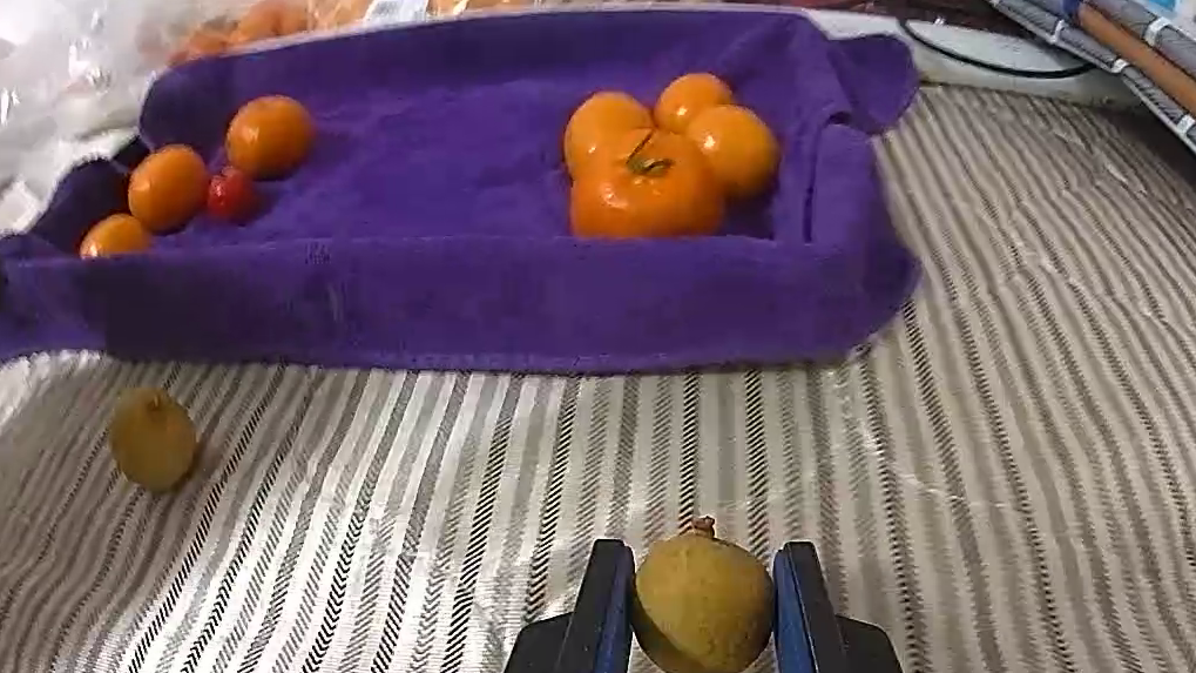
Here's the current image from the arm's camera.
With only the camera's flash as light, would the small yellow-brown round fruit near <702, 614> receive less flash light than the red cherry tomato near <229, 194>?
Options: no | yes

no

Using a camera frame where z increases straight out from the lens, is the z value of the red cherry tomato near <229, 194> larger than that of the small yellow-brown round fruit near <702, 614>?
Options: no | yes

yes

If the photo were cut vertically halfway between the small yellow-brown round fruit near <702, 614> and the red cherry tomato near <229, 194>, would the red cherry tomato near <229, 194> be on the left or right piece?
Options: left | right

left

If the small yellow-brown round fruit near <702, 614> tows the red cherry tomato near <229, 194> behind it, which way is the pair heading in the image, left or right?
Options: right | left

right

